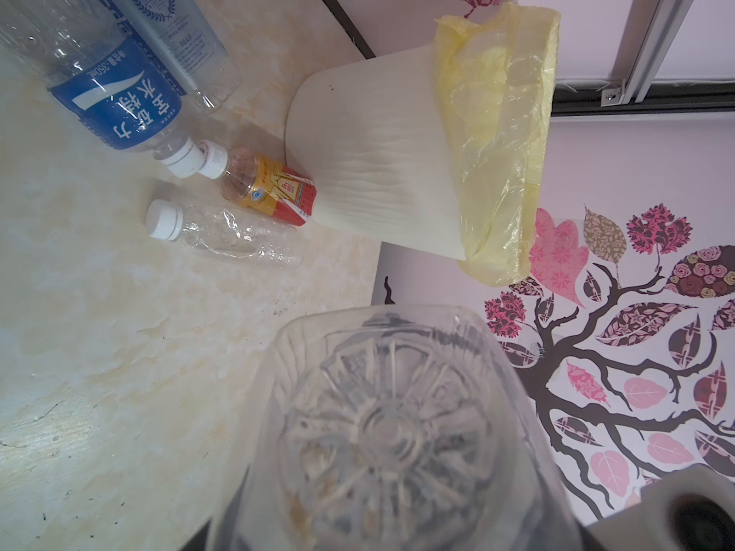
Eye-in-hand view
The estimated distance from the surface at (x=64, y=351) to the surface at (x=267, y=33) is 35.4 cm.
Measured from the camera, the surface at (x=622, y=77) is 48.6 cm away.
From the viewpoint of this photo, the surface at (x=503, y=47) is 24.3 cm away.
